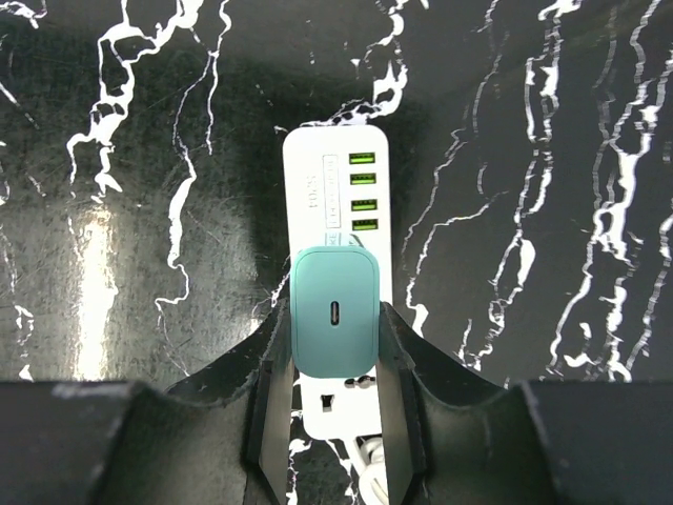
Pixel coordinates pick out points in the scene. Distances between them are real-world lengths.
(1) distance from the point at column 506, row 179 to the point at column 432, row 453? Reply in plain English.
Solution: Roughly 20.3 centimeters in a straight line.
(2) What is the depth value of the point at column 265, row 213? Reply in plain English.
Solution: It's roughly 22.0 centimeters from the lens.
(3) Out of the point at column 432, row 453 and the point at column 506, row 179, which is closer in? Reply in plain English.
Solution: Closer: the point at column 432, row 453
(4) How far into the scene is the point at column 212, row 296, counting from the camera? Reply in plain English.
Solution: Its depth is about 22.5 centimeters.
(5) Find the distance between the point at column 212, row 296 and the point at column 441, row 63. Reply in plain English.
Solution: They're about 17.4 centimeters apart.
(6) Depth-wise, the point at column 441, row 63 or the point at column 304, row 480: which comes first? Reply in plain English.
Solution: The point at column 441, row 63 is closer to the camera.
